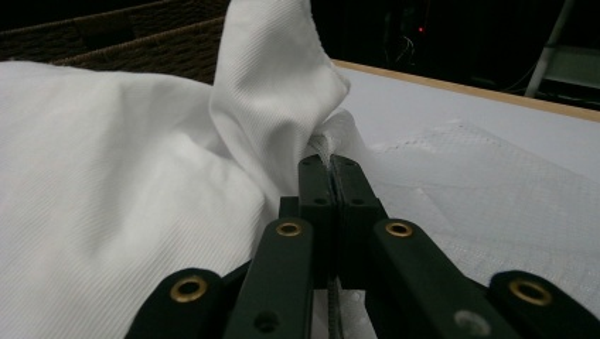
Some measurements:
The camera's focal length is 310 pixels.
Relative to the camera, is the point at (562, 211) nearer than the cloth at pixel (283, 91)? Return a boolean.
False
